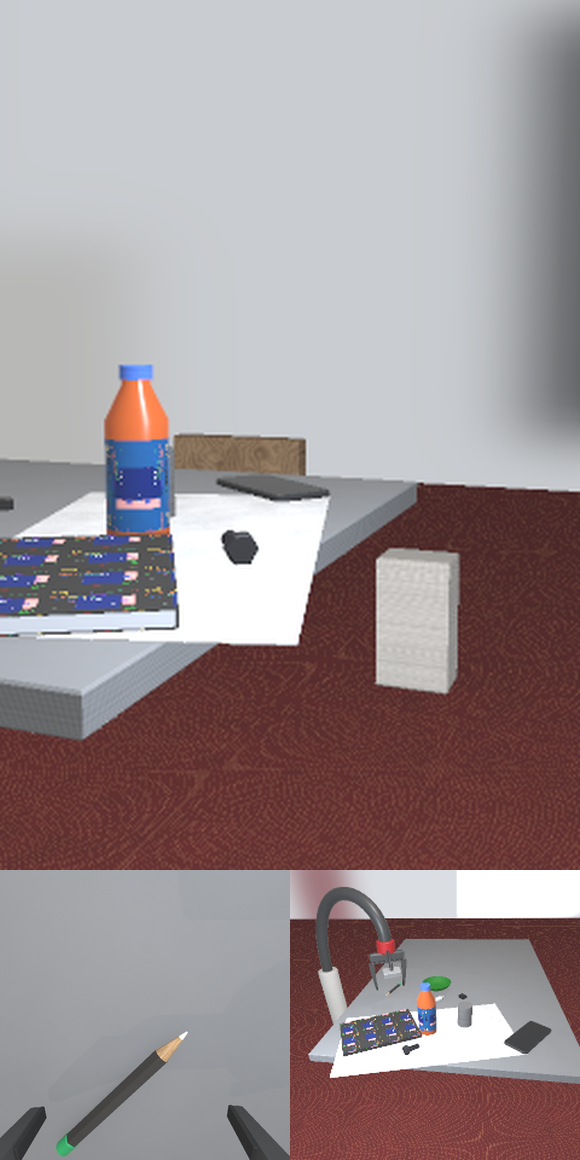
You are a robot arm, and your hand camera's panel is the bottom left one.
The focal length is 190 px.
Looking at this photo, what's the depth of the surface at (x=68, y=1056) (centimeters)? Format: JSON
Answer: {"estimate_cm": 11.2}
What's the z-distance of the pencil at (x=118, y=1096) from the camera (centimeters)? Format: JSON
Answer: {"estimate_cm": 11.0}
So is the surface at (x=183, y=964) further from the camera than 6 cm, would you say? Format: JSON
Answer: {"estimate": true}
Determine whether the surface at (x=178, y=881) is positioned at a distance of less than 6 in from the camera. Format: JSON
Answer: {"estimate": true}
